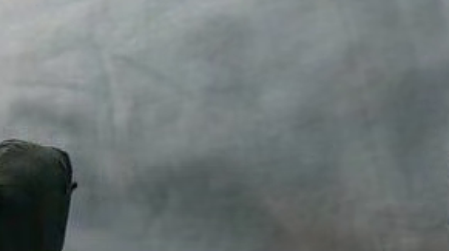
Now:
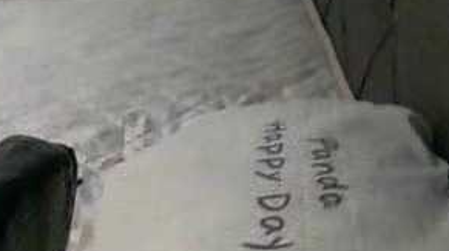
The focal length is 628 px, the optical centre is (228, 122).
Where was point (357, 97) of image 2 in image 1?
out of view
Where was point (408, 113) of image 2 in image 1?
out of view
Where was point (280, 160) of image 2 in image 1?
out of view
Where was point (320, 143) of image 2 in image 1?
out of view
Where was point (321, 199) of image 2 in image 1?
out of view
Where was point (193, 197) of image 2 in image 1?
out of view
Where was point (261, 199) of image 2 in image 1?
out of view
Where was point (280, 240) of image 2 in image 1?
out of view
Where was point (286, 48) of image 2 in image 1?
out of view
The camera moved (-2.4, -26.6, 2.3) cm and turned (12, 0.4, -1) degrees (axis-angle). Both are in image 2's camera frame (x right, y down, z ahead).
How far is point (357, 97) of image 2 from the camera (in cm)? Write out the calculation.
Same point in image 1: out of view, so can't triangulate
Depth by eye ≈ 82.9 cm
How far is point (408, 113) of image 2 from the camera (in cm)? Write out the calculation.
Same point in image 1: out of view, so can't triangulate
Depth by eye ≈ 54.1 cm
